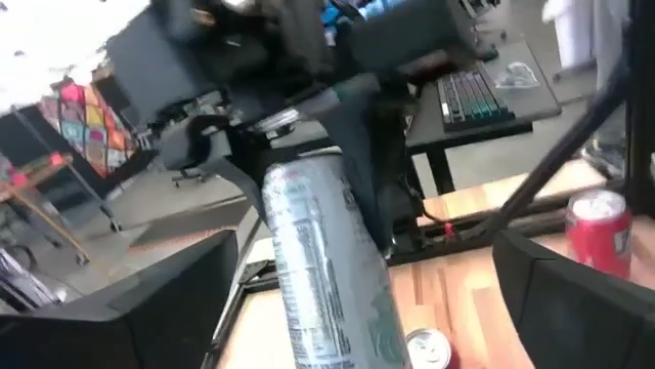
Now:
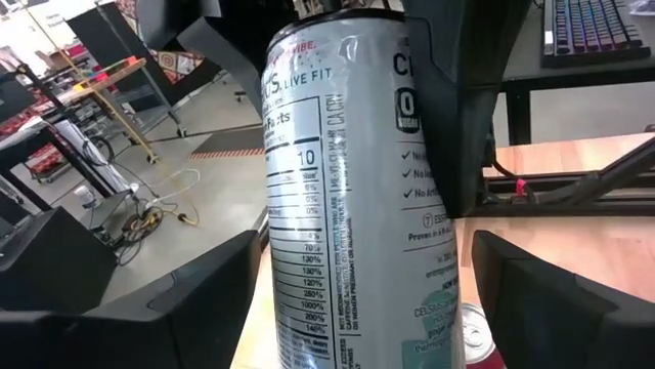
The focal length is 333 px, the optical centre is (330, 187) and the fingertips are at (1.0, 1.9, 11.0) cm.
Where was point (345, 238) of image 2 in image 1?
[327, 270]
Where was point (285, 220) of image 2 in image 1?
[290, 266]
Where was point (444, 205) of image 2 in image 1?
[377, 247]
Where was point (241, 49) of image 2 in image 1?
[245, 171]
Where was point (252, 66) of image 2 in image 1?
[252, 180]
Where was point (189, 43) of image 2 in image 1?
[204, 168]
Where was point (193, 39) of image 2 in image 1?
[210, 166]
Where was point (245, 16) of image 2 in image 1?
[244, 151]
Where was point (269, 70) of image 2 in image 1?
[270, 184]
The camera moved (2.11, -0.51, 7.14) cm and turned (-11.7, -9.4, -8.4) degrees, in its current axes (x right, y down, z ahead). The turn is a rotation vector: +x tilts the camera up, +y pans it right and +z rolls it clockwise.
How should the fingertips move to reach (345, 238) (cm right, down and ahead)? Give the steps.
Match in image 1: (327, 270)
Lens distortion: small
With the camera's turn undone = (327, 270) rotated by (11.7, 9.4, 8.4) degrees = (374, 204)
Parallax in y = 204 - 238 = -34 px
Pixels from centre = 204 - 187 = 17 px
Depth = (focal length * move down - pixels from centre * move ahead) / parallax = (333 * (-0.51) - 17 * 7.14) / (-34) = (-169.83 - 121.38) / (-34) = -291.21 / (-34) = 8.6 cm
Right of the camera = (x - centre x) * depth / focal length = (345 - 330) * 8.6 / 333 = 0.4 cm
Down from the camera = (y - centre y) * depth / focal length = (238 - 187) * 8.6 / 333 = 1.3 cm
Offset = (right, down, depth) - fingertips = (0.4, 1.3, 8.6) - (1.0, 1.9, 11.0) = (-0.6, -0.6, -2.4) cm
Between the fingers? maybe
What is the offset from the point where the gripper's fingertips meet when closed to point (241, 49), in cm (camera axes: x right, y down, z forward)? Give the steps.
Match in image 1: (245, 171)
Lens distortion: small
With the camera's turn undone = (245, 171) rotated by (11.7, 9.4, 8.4) degrees = (308, 94)
Parallax in x = 308 - 241 = 67 px
Pixels from centre = 308 - 330 = -22 px
Depth = (focal length * move right - pixels from centre * move ahead) / parallax = (333 * 2.11 - (-22) * 7.14) / 67 = (702.63 - (-157.08)) / 67 = 859.71 / 67 = 12.8 cm
Right of the camera = (x - centre x) * depth / focal length = (241 - 330) * 12.8 / 333 = -3.4 cm
Down from the camera = (y - centre y) * depth / focal length = (49 - 187) * 12.8 / 333 = -5.3 cm
Offset = (right, down, depth) - fingertips = (-3.4, -5.3, 12.8) - (1.0, 1.9, 11.0) = (-4.4, -7.2, 1.8) cm
Between the fingers? no
